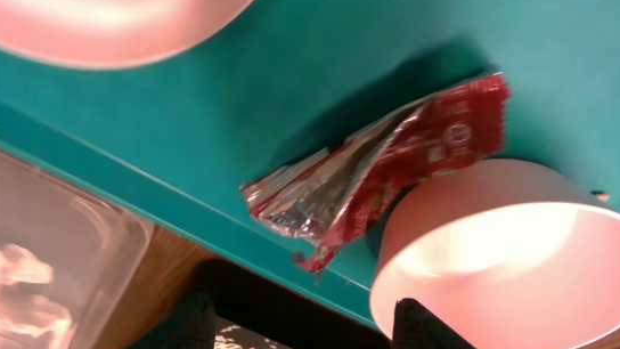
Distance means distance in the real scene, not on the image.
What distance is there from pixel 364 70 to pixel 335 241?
0.09 metres

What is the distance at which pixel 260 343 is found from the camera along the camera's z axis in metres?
0.30

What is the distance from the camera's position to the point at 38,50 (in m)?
0.14

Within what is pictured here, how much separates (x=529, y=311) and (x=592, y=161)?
0.288 ft

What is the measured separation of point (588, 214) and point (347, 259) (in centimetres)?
12.8

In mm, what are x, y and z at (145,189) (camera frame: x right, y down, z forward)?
(-90, 8, 201)

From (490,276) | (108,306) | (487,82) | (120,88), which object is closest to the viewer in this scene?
(487,82)

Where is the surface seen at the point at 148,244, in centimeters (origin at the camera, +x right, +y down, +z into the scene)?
(-10.5, 4.6, 23.8)

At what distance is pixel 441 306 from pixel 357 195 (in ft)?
0.33

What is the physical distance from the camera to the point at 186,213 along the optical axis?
0.21 m

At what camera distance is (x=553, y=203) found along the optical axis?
0.13 metres

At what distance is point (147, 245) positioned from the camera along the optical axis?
238 mm

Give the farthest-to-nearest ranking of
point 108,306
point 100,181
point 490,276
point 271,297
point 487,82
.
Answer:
1. point 108,306
2. point 271,297
3. point 490,276
4. point 100,181
5. point 487,82

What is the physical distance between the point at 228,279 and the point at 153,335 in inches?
7.25

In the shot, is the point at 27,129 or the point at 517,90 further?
the point at 27,129

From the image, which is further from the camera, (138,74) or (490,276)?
(490,276)

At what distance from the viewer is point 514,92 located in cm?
15.8

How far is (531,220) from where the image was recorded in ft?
0.65

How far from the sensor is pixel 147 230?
22.6 centimetres

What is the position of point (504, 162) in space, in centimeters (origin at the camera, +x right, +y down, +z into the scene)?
(9.0, -0.5, 17.2)

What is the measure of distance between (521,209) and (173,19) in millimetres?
144

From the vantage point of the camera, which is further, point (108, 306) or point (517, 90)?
point (108, 306)

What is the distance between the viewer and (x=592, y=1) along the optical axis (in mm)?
135
